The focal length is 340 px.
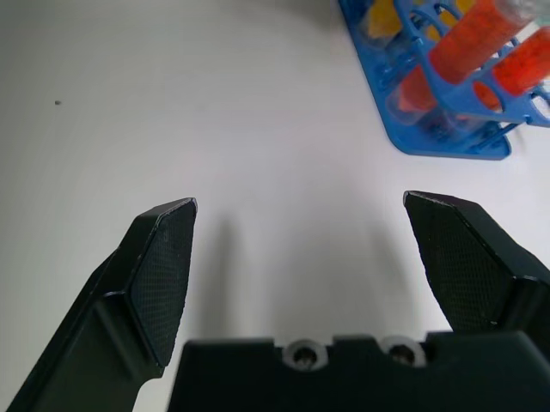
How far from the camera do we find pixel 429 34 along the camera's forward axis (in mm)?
226

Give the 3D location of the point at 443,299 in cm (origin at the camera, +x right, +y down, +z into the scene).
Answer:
(4.2, 2.3, 8.3)

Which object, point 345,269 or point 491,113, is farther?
point 491,113

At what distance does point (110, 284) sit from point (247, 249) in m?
0.09

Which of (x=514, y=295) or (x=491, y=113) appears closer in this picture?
(x=514, y=295)

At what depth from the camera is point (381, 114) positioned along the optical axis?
23.2 centimetres

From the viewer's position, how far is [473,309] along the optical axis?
0.07 metres

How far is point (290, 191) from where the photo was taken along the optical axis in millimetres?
167

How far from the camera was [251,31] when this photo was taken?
209 millimetres

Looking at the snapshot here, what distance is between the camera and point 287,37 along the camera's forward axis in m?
0.22

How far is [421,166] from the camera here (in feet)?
0.73

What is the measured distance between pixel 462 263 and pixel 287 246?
8.6 cm

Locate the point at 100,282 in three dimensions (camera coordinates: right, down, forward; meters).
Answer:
(-0.032, 0.015, 0.063)

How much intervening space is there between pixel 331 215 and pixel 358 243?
1.9 cm

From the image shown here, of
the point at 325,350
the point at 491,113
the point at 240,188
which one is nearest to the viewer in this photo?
the point at 325,350

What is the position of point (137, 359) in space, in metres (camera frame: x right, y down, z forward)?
(-0.027, 0.031, 0.068)

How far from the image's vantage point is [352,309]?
15.3 cm

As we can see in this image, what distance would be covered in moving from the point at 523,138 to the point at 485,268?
0.30 m

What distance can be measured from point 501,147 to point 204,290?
0.874 ft

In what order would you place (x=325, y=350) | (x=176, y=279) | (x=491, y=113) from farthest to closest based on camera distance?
(x=491, y=113), (x=176, y=279), (x=325, y=350)

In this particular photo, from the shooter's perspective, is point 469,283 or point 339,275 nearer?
point 469,283

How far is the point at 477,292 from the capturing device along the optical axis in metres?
0.07

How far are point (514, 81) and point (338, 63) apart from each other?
0.376ft
